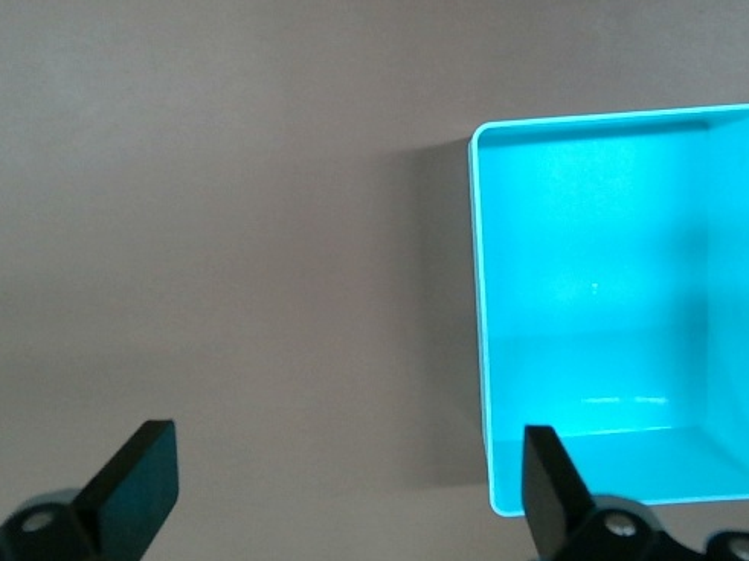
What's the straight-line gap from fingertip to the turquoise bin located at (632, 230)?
around 43.9cm
